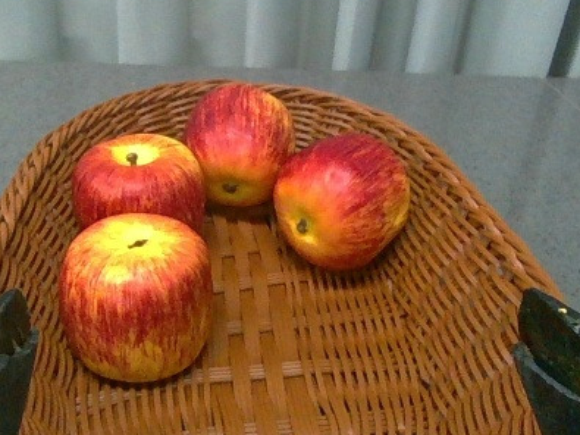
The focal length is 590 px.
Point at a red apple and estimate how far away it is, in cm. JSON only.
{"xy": [238, 128], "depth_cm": 34.2}
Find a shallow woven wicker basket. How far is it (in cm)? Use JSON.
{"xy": [360, 393], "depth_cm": 25.6}
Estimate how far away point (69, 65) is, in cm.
64.8
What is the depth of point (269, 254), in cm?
34.2
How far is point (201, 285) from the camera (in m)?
0.245
